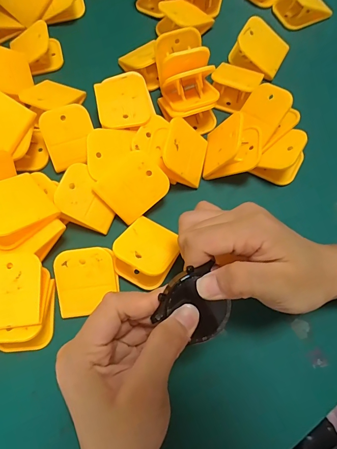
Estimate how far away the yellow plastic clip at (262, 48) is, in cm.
33.6
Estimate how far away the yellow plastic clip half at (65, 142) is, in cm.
30.5
